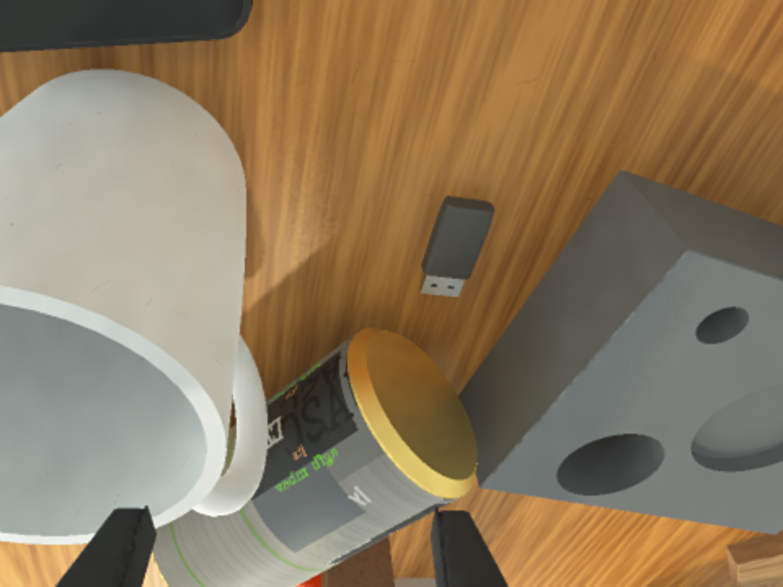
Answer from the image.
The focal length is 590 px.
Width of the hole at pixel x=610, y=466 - 40 millimeters
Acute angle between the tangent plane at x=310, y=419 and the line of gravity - 17 degrees
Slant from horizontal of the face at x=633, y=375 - 0 degrees
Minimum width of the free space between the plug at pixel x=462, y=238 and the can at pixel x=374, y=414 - 19 millimeters
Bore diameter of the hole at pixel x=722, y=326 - 15 millimeters
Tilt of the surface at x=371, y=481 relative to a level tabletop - 25 degrees
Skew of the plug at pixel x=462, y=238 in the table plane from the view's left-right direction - 77 degrees
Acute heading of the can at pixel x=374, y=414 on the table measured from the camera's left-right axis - 42 degrees
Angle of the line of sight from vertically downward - 41 degrees
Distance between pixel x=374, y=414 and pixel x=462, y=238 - 64 millimeters
